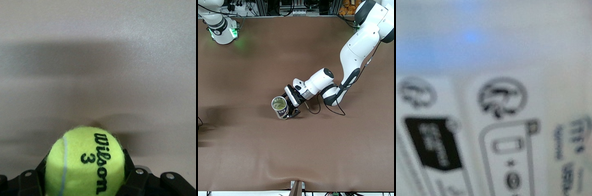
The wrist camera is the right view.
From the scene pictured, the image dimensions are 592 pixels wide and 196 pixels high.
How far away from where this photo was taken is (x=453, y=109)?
0.208 ft

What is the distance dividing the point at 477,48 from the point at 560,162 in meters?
0.030

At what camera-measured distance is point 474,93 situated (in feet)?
0.202

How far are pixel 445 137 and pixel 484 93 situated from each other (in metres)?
0.013

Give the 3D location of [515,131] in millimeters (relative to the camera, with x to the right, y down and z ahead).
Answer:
(4, 6, 64)

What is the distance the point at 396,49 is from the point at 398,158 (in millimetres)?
24

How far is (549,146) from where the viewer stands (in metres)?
0.066

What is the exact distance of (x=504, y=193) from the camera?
7.1 centimetres

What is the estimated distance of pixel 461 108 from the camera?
63 mm

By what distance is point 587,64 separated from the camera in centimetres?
6.0

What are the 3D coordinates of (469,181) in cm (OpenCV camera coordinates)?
(-0.5, 1.8, 7.1)

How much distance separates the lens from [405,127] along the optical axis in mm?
66

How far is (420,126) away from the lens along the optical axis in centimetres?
6.6

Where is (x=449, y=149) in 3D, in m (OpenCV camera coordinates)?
(-0.009, 0.010, 0.067)

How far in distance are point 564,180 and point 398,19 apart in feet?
0.150

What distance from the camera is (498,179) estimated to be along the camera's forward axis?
0.069 meters
